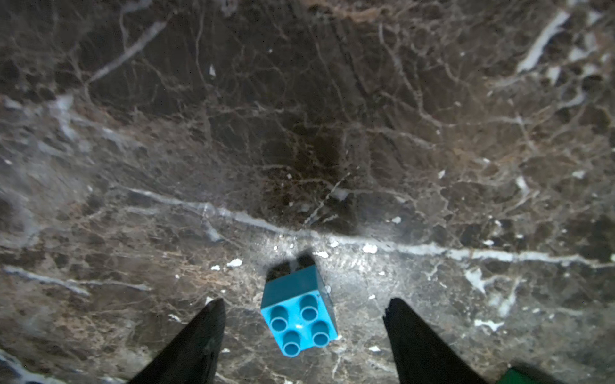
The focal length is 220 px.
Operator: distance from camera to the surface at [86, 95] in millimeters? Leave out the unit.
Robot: 100
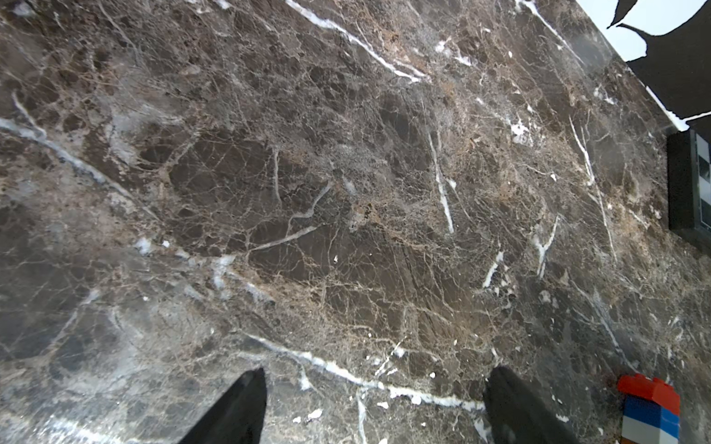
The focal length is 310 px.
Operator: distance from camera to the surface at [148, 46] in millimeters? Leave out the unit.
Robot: 198
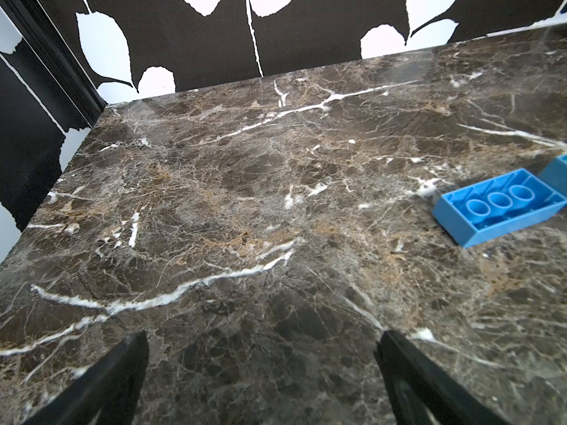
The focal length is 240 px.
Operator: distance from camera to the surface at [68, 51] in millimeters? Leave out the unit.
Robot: 319
